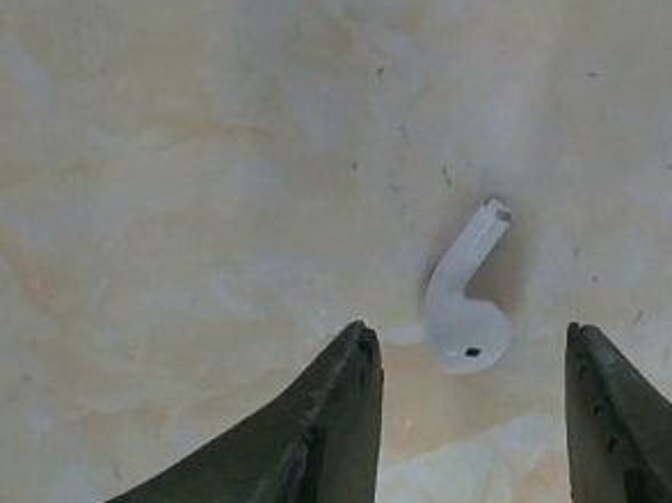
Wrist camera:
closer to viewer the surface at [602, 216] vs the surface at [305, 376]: The surface at [305, 376].
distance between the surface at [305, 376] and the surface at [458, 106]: 6.1 centimetres.
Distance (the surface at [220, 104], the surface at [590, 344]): 7.9 centimetres.
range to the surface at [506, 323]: 17.0 centimetres.
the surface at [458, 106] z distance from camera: 15.9 centimetres.
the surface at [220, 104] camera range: 16.5 centimetres.
